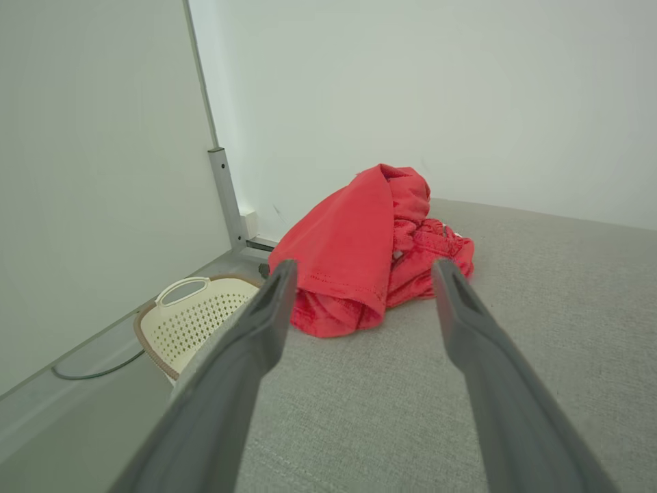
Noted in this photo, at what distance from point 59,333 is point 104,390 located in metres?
0.184

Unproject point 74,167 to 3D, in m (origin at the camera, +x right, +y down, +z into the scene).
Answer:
(-0.505, -0.157, 0.701)

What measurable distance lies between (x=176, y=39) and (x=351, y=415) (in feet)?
2.988

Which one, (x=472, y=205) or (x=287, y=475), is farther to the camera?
(x=472, y=205)

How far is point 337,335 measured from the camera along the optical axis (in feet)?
0.975

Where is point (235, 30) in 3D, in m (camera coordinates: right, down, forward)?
(-0.235, -0.550, 0.878)

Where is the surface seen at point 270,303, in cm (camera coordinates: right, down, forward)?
(-1.5, 1.5, 9.0)

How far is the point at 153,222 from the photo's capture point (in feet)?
2.827

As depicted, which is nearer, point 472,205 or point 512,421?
point 512,421

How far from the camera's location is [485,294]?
1.041 ft

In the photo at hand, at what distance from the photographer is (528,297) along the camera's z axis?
0.997 feet

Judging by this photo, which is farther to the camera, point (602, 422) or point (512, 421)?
point (602, 422)

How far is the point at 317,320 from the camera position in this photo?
0.306m

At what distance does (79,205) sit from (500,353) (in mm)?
859

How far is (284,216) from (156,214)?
13.53 inches

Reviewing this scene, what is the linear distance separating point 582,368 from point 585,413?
0.039 meters

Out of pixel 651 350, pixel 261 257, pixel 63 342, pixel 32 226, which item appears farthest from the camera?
pixel 261 257

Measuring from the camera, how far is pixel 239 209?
1.124m

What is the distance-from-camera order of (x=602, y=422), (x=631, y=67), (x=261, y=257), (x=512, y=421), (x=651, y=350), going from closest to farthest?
(x=512, y=421), (x=602, y=422), (x=651, y=350), (x=631, y=67), (x=261, y=257)

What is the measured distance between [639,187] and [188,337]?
101.9 cm

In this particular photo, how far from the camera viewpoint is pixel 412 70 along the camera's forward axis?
68.3cm

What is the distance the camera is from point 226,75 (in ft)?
3.116

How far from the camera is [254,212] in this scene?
1.110m
